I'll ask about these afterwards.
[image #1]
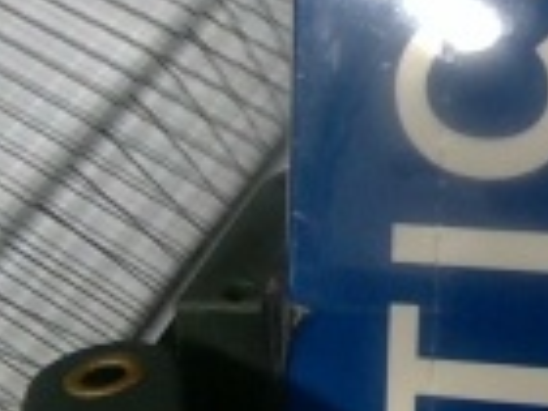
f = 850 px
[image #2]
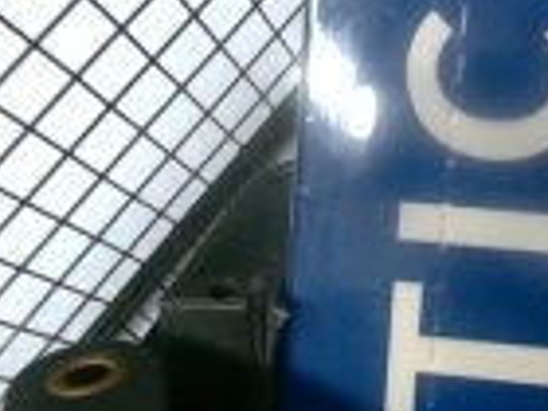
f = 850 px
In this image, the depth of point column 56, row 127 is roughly 0.25 m.
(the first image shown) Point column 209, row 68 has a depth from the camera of 0.37 m.
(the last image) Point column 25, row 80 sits 0.26 m from the camera.
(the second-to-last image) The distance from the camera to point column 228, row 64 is 0.37 m.
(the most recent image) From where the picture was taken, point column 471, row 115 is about 0.06 m away.
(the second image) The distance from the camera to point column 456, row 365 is 0.06 m.
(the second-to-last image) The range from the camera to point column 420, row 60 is 0.06 m.
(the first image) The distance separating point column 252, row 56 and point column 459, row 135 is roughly 0.31 m.
